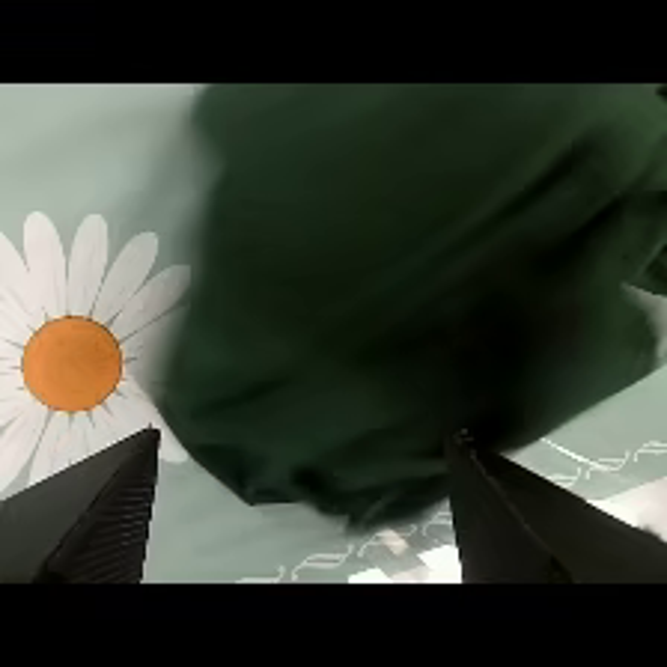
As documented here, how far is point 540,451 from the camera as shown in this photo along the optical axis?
0.37 m

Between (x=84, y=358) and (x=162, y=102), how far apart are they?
108mm

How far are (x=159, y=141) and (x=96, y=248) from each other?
0.05m

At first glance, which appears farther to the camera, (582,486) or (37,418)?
(582,486)

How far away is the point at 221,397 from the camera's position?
30.3 centimetres

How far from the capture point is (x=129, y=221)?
0.939 feet

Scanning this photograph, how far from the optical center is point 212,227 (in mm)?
300

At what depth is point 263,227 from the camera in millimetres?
306

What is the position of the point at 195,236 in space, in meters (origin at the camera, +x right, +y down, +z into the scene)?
(-0.048, -0.045, 0.297)

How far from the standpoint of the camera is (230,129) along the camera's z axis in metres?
0.30

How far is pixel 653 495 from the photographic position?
0.41 metres

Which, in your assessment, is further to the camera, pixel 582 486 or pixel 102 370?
pixel 582 486

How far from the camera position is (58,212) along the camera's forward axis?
275 mm

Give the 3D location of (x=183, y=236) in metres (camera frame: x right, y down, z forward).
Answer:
(-0.053, -0.045, 0.295)

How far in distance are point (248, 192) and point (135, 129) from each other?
5.2 centimetres

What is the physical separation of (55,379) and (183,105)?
0.12 m

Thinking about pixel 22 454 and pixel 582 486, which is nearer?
pixel 22 454

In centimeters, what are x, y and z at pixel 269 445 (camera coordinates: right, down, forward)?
(-1.8, 4.3, 30.7)

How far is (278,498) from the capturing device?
1.034 feet

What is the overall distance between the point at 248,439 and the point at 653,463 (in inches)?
9.69

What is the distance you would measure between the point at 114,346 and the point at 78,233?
0.152 ft
